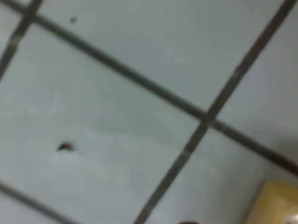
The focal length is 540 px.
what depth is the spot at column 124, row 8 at 14.1 cm
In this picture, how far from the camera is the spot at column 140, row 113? 14.9 cm
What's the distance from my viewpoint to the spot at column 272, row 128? 14.9 cm
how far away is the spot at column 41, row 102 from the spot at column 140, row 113 2.8 cm
